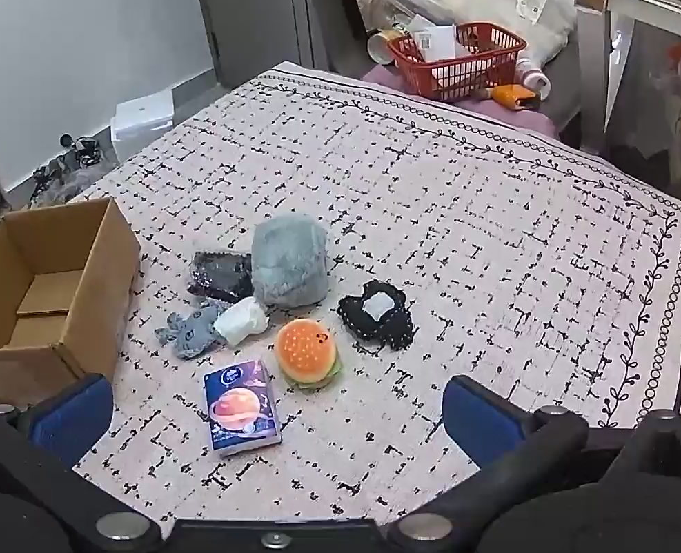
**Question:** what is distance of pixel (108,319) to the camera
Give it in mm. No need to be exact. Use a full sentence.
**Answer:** The camera's distance to pixel (108,319) comes out to 438 millimeters.

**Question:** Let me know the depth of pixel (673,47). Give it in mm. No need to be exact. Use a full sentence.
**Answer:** The estimated depth of pixel (673,47) from the camera is 730 millimeters.

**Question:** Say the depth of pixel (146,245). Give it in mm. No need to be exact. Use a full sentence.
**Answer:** In this image, the depth of pixel (146,245) is roughly 567 millimeters.

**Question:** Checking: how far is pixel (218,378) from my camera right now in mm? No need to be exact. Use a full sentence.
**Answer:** The distance from the camera to pixel (218,378) is 405 millimeters.

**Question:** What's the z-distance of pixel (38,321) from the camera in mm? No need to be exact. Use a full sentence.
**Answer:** Relative to the camera, pixel (38,321) sits at a depth of 493 millimeters.

